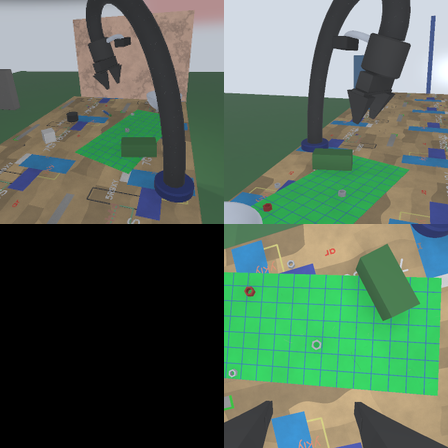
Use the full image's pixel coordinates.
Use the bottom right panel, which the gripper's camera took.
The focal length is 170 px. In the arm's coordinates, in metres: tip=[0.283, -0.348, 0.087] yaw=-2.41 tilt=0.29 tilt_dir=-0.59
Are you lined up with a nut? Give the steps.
Nut: pixel (313, 345)
Where the gripper would land: (320, 371)
Offset right in the picture ≈ -0.014 m
Offset up in the picture ≈ 0.046 m
Picture right, in the arm's axes = (cos(yaw), sin(yaw)) = (cos(-2.41), sin(-2.41)) = (-0.744, -0.668)
Picture up, in the arm's axes = (-sin(yaw), cos(yaw)) = (0.668, -0.744)
Move = offset right × picture right + offset up × picture up = -0.014 × (-0.744, -0.668) + 0.046 × (0.668, -0.744) = (0.041, -0.025) m
Target = tip + move = (0.283, -0.348) + (0.041, -0.025) = (0.324, -0.373) m
Distance to move = √(0.041² + (-0.025)²) = 0.048 m
Lined up (within 0.02 m)? 0.048 ≥ 0.02, so no
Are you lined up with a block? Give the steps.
Block: pixel (386, 283)
Where the gripper would land: (320, 371)
Offset right in the picture ≈ 0.100 m
Offset up in the picture ≈ 0.141 m
Picture right, in the arm's axes = (cos(yaw), sin(yaw)) = (cos(-2.41), sin(-2.41)) = (-0.744, -0.668)
Picture up, in the arm's axes = (-sin(yaw), cos(yaw)) = (0.668, -0.744)
Move = offset right × picture right + offset up × picture up = 0.100 × (-0.744, -0.668) + 0.141 × (0.668, -0.744) = (0.020, -0.172) m
Target = tip + move = (0.283, -0.348) + (0.020, -0.172) = (0.303, -0.520) m
Distance to move = √(0.020² + (-0.172)²) = 0.173 m
Lined up (within 0.02 m)? 0.173 ≥ 0.02, so no
